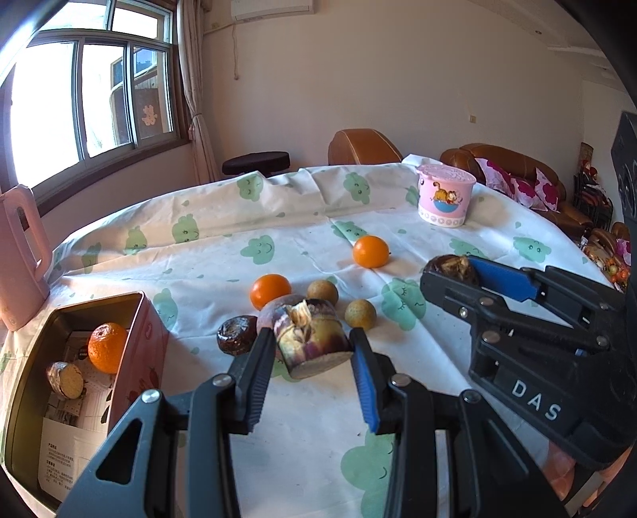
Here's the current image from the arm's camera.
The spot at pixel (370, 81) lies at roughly 69.5 inches from the camera.
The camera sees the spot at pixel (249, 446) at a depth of 4.6 inches.
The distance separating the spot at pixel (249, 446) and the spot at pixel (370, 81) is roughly 103.6 inches.
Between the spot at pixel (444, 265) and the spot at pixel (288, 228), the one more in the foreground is the spot at pixel (444, 265).
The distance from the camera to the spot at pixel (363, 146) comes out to 47.2 inches.
